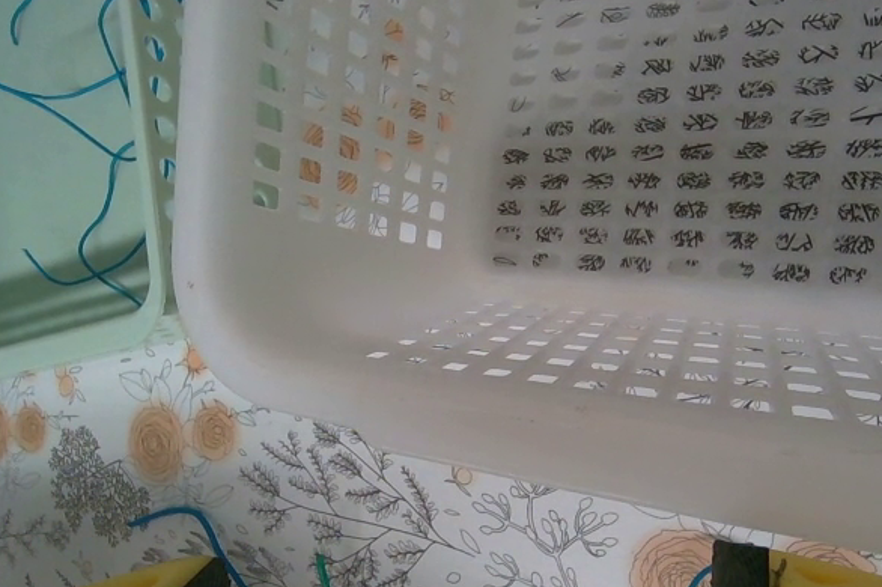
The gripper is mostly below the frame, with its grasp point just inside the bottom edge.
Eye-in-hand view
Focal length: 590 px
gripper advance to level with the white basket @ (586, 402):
0.027 metres
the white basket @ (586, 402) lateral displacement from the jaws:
Right 0.021 metres
